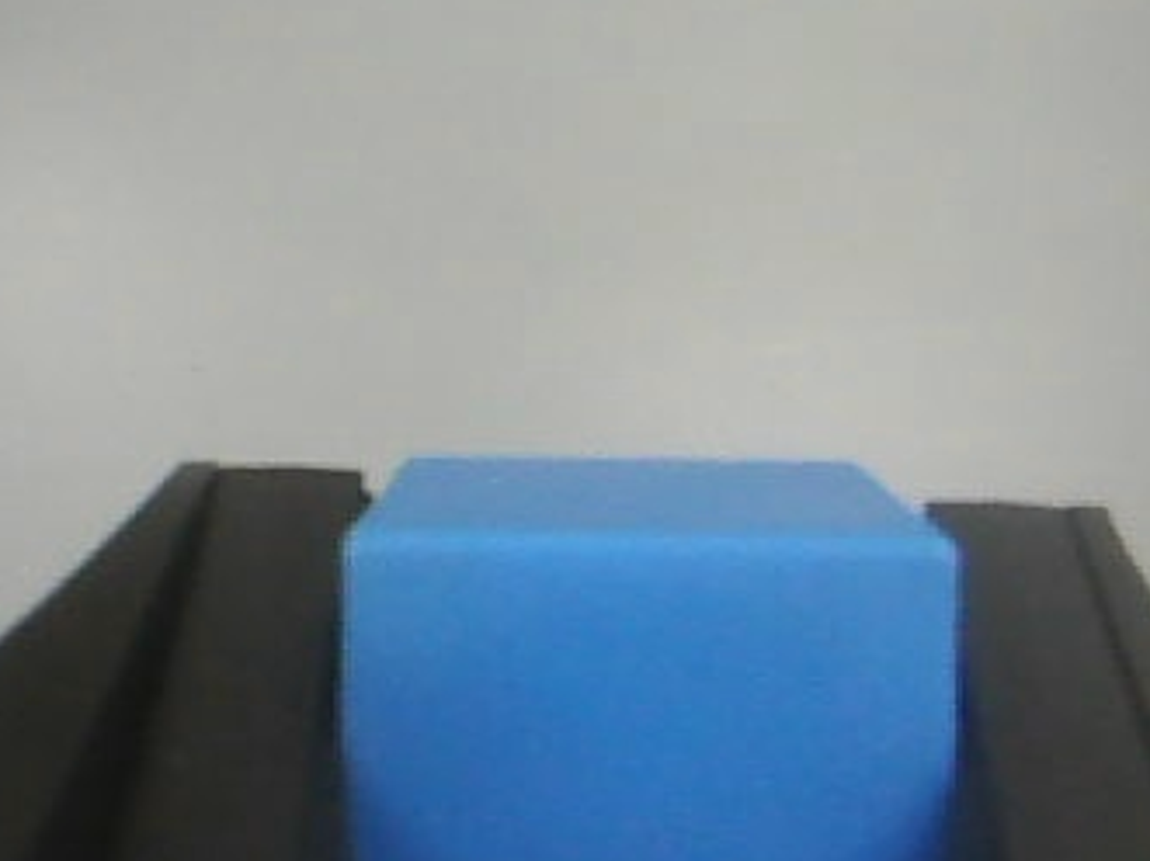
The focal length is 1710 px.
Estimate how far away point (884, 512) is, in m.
0.095
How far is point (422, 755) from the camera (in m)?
0.090
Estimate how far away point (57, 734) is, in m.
0.081
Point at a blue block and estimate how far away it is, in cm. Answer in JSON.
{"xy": [654, 824], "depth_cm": 9.0}
